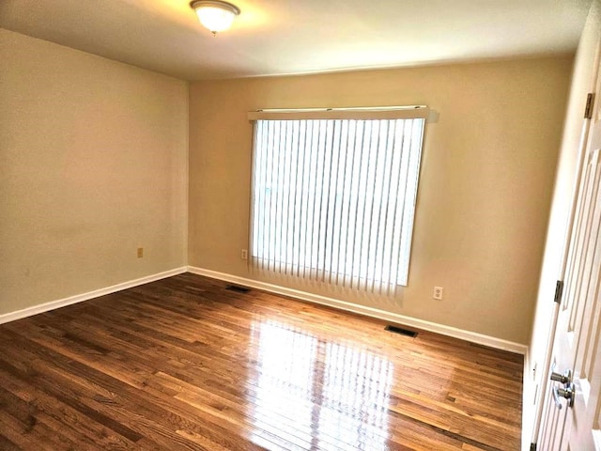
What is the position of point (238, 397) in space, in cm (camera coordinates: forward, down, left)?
(229, 106, 38)

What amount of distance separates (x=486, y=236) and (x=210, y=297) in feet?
9.05

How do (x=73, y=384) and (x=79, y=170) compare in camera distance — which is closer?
(x=73, y=384)

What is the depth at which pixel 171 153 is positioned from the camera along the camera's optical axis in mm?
4445

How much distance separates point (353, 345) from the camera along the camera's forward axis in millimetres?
3098

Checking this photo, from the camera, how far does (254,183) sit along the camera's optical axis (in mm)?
4184

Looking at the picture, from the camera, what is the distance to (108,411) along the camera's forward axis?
2.10 meters

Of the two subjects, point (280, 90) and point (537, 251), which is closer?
point (537, 251)

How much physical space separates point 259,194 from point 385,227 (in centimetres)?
147

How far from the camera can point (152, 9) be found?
2340 millimetres

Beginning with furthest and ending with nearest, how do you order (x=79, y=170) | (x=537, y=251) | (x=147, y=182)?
1. (x=147, y=182)
2. (x=79, y=170)
3. (x=537, y=251)

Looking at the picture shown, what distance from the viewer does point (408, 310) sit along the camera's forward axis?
355 cm

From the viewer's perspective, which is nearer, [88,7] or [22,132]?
[88,7]

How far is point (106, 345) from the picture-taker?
2846mm

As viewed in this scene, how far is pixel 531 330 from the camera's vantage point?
2906mm

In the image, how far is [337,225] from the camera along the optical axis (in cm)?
375

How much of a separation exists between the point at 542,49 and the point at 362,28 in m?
1.32

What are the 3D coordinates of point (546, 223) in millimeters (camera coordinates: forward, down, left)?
(2910, -18, -1915)

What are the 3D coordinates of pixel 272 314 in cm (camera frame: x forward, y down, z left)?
(363, 86, 27)

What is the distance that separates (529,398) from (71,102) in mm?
4218

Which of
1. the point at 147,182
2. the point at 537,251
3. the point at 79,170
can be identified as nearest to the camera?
the point at 537,251

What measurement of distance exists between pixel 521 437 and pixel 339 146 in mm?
2632

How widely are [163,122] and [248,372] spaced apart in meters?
3.04
